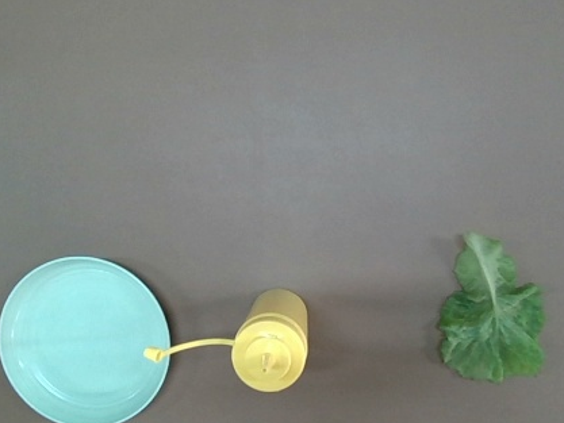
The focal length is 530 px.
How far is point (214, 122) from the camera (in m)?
0.577
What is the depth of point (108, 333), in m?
0.599
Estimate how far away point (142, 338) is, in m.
0.597
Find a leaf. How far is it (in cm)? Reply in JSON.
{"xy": [492, 320], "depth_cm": 56.6}
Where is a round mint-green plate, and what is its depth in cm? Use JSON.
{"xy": [80, 318], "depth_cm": 59.9}
